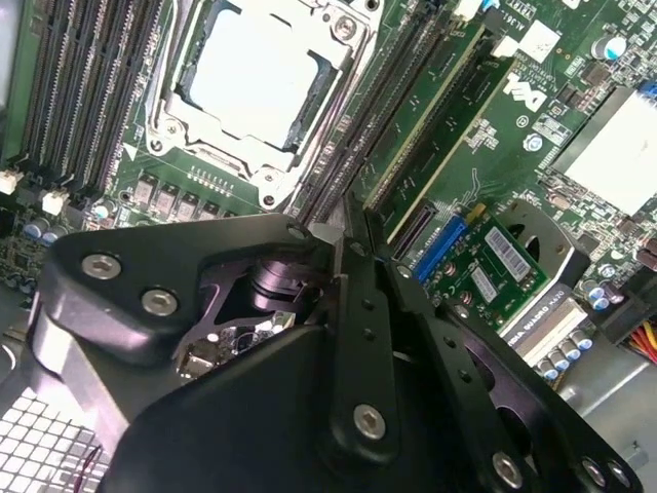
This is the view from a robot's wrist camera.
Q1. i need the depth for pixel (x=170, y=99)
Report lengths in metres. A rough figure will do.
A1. 0.17m

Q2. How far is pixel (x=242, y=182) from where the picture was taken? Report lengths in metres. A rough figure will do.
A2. 0.19m

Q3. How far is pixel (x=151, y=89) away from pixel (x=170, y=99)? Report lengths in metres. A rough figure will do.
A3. 0.01m

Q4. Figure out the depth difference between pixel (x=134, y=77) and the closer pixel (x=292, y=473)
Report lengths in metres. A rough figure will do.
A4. 0.11m

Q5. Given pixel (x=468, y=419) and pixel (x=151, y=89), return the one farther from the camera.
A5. Pixel (x=151, y=89)

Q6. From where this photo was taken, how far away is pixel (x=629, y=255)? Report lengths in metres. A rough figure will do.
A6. 0.21m

